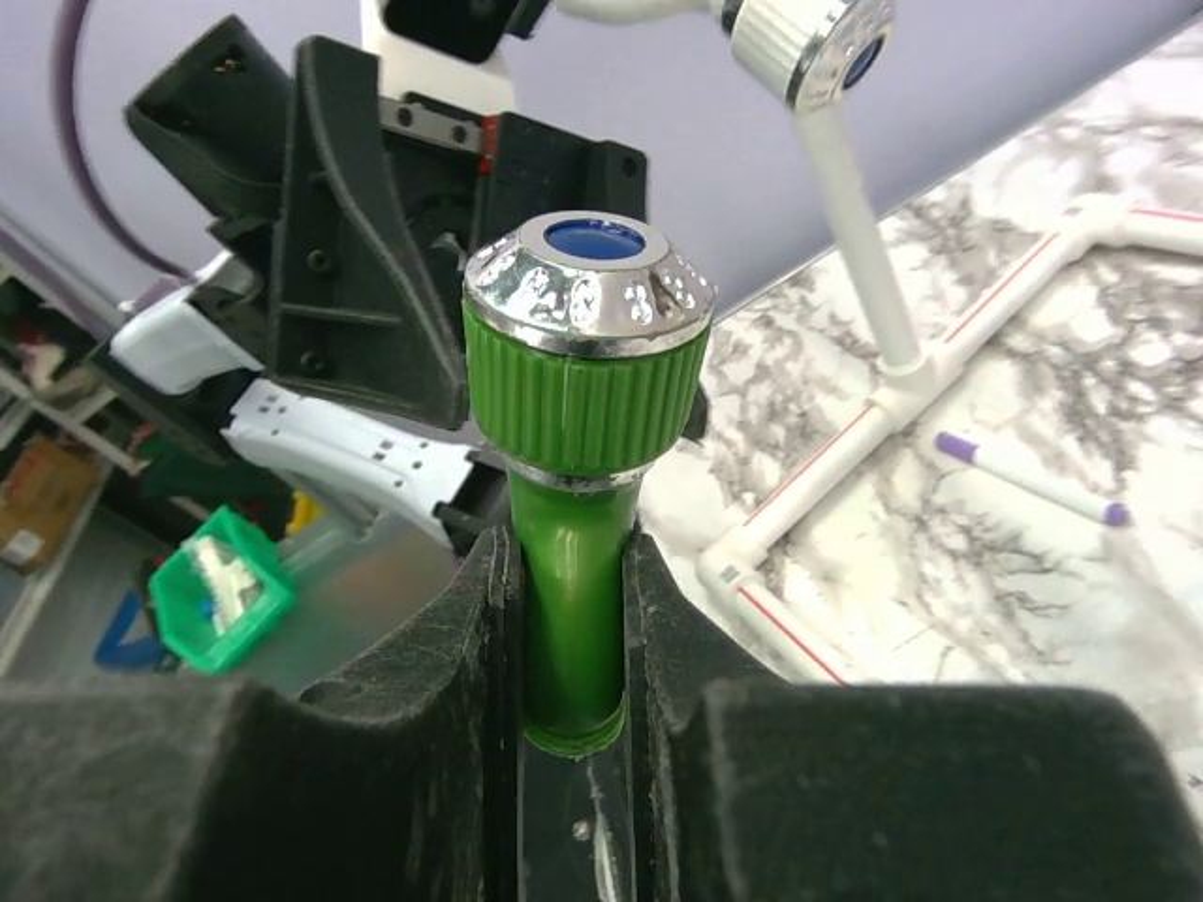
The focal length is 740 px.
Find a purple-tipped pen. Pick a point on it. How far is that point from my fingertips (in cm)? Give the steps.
Where the fingertips would meet: at (578, 553), depth ≈ 14.9 cm
Purple-tipped pen: at (1023, 480), depth ≈ 45.1 cm
Forward = object depth - fingertip depth = 45.1 - 14.9 = 30.2 cm
Right of the fingertips ≈ 26.3 cm
Down from the fingertips ≈ -0.5 cm
Distance = √(forward² + right² + down²) = √(30.2² + 26.3² + (-0.5)²) = 40.0 cm
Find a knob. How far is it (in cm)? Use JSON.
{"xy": [589, 339], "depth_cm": 9.8}
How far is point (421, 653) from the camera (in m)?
0.09
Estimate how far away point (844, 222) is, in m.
0.42
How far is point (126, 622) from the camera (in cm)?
257.5
